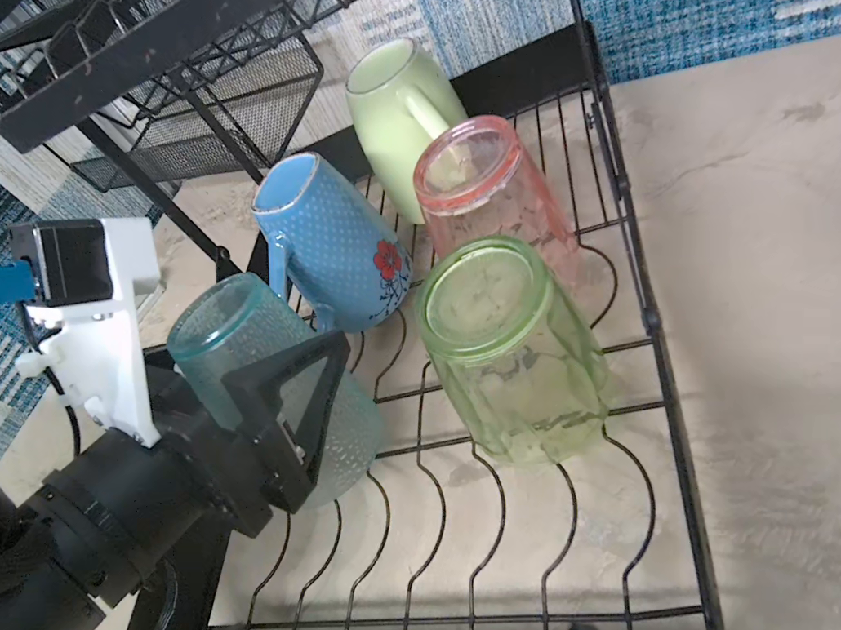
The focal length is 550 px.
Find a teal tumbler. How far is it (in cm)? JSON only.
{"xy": [222, 328], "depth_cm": 26.3}
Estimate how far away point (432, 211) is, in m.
0.31
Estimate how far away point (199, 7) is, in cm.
21.6
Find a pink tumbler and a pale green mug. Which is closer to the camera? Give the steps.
Pink tumbler: at (484, 197), depth ≈ 29.4 cm
Pale green mug: at (392, 110), depth ≈ 37.4 cm
Comparison: 29.4 < 37.4
Answer: pink tumbler
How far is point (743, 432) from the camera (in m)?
0.27
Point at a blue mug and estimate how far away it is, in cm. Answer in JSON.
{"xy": [332, 247], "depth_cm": 36.2}
